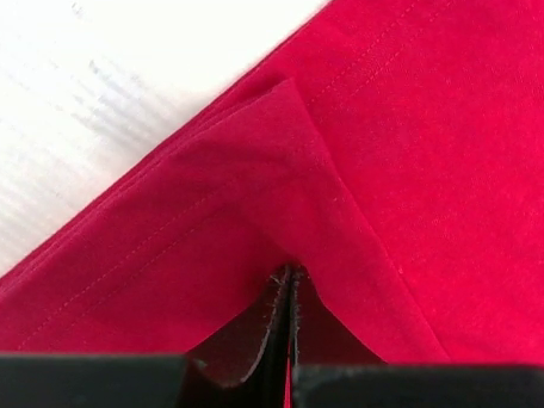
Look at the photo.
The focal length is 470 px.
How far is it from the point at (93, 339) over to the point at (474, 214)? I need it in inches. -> around 4.9 in
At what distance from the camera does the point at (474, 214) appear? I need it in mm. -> around 141 mm
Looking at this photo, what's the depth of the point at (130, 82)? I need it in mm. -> around 129 mm
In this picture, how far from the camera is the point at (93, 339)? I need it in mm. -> around 144 mm
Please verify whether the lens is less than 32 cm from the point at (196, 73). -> yes
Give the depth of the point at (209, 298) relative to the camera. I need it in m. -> around 0.143 m
